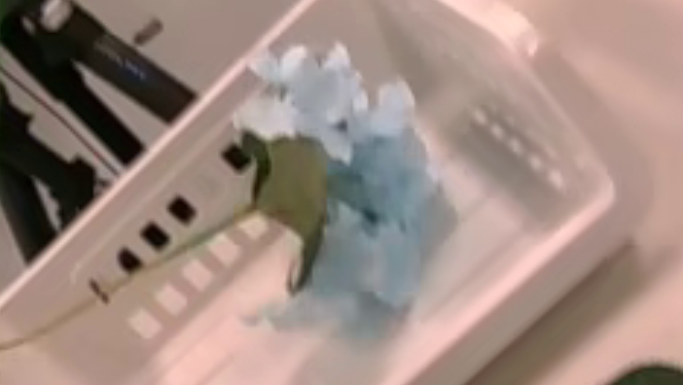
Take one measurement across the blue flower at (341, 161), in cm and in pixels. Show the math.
Real size ≈ 15.2 cm
Edges: (325, 57), (367, 328)
Size in pixels = sqrt((367 - 325)^2 + (328 - 57)^2) = 274 px
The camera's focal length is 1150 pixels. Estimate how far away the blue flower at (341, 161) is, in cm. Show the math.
Depth = focal length * real size / size in pixels = 1150 * 15.2 / 274 = 63.8 cm
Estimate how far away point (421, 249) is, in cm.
62.4
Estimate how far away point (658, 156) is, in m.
0.566
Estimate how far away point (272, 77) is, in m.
0.603
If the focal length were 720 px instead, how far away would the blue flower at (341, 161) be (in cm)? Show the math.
Depth = focal length * real size / size in pixels = 720 * 15.2 / 274 = 39.9 cm
